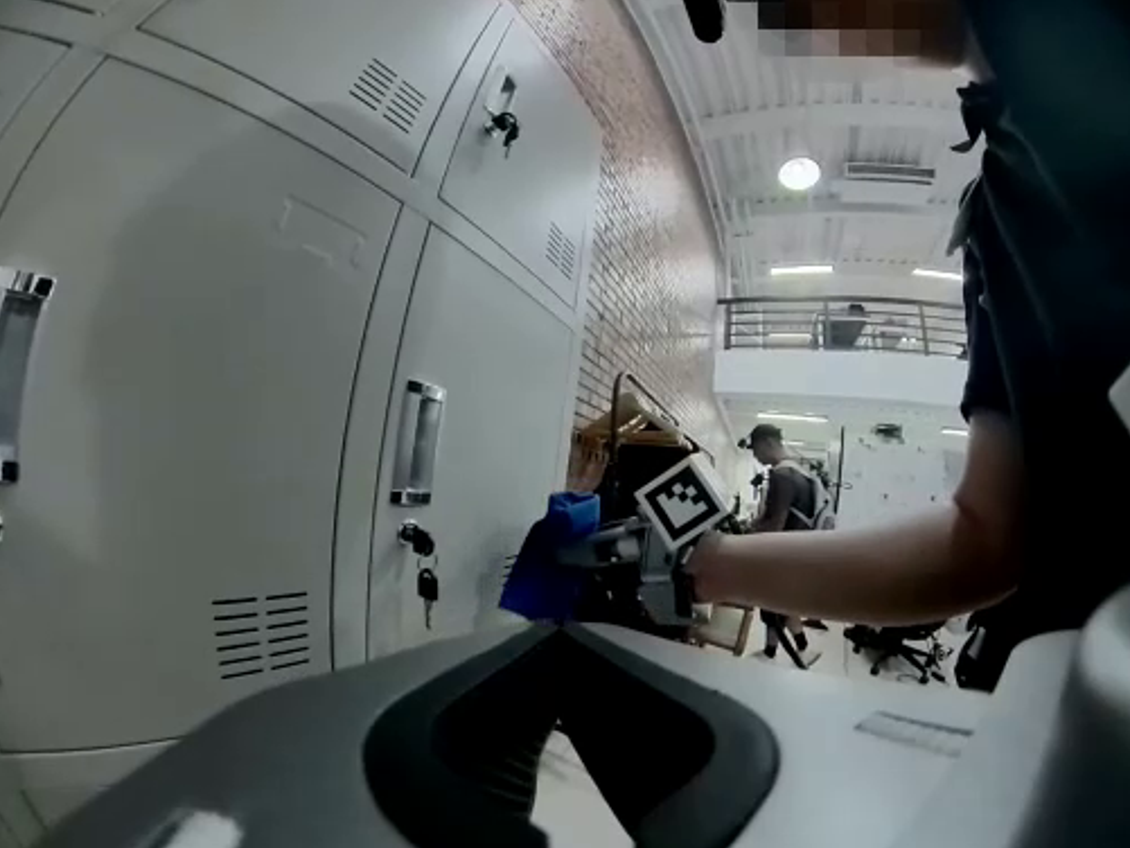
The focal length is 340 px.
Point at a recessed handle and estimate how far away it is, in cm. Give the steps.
Location: (422, 402)
Edge pixels: (411, 503), (425, 382)
Span in pixels = √((425 − 411)² + (503 − 382)²) = 122 px
Real span ≈ 10.5 cm
Distance = focal length × real span / span in pixels = 340 × 10.5 / 122 = 29.3 cm
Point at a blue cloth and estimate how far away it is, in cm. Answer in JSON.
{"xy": [542, 592], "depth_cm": 36.5}
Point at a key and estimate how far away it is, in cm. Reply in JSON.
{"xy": [427, 583], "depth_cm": 28.7}
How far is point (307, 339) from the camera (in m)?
0.192
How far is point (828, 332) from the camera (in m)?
3.951
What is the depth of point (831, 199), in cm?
302.2
